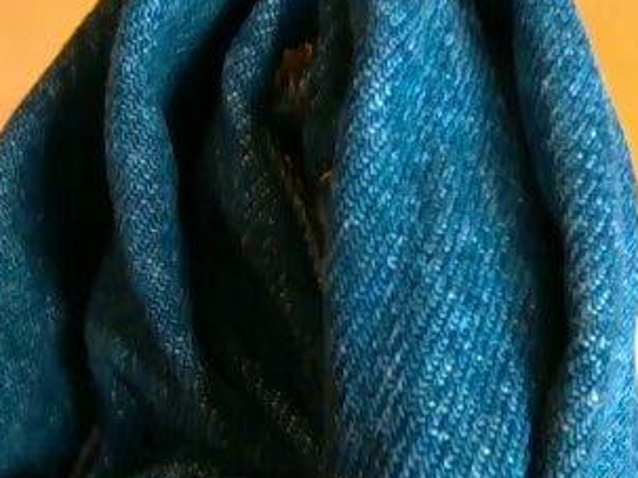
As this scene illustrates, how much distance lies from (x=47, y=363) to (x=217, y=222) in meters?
0.032

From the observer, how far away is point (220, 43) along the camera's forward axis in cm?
10.0

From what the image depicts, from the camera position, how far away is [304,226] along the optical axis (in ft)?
0.294

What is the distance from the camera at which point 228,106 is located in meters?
0.095

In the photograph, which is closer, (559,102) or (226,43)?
(559,102)

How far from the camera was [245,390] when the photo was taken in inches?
3.55

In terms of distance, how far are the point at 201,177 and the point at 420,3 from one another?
39mm

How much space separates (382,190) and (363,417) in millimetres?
24

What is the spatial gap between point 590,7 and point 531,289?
1.789 ft

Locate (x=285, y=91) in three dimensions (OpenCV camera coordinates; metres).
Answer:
(-0.004, -0.020, 0.094)

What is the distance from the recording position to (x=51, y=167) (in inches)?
3.99

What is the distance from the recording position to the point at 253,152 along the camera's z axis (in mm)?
93

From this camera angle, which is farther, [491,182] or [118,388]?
[118,388]

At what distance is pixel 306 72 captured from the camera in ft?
0.304

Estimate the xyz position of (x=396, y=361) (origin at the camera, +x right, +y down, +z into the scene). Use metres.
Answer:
(0.008, 0.012, 0.067)

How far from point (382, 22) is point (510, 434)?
47mm

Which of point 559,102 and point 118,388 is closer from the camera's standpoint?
point 559,102

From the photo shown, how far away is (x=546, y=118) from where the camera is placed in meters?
0.077

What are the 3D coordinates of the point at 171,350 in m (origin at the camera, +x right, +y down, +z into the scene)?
(-0.019, 0.015, 0.092)

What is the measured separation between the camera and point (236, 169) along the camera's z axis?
93 mm
